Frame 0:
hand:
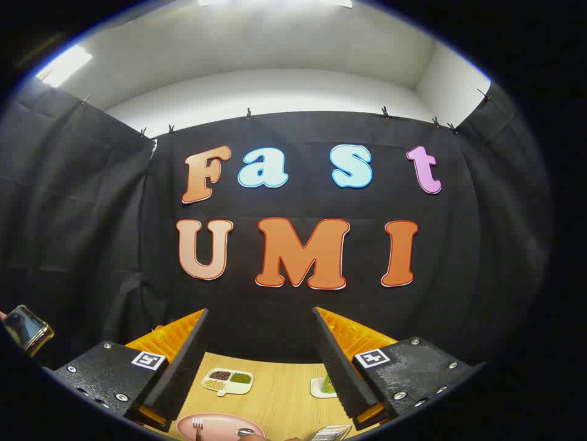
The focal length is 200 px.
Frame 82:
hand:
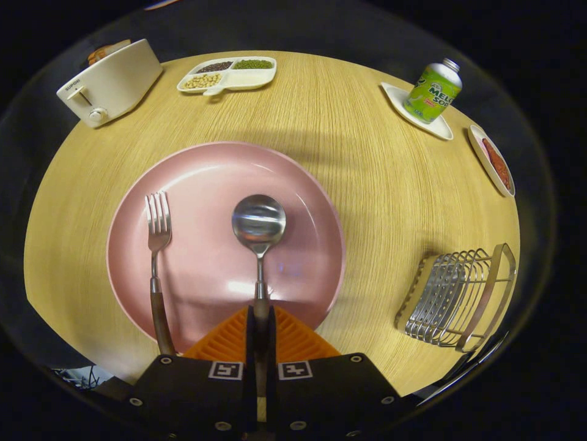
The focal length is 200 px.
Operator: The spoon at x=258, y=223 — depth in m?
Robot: 0.154
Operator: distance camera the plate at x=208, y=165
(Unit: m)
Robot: 0.173
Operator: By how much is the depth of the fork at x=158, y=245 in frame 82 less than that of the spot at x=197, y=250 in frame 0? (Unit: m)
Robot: 0.646
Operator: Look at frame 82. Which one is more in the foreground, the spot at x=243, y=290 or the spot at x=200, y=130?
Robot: spot at x=243, y=290
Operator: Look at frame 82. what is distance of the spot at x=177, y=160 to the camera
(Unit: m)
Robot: 0.157
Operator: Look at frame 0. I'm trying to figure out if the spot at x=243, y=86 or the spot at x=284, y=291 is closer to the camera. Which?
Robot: spot at x=284, y=291
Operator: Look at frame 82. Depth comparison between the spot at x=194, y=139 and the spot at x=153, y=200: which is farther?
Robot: spot at x=194, y=139
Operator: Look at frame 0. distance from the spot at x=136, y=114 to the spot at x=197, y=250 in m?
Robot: 1.615
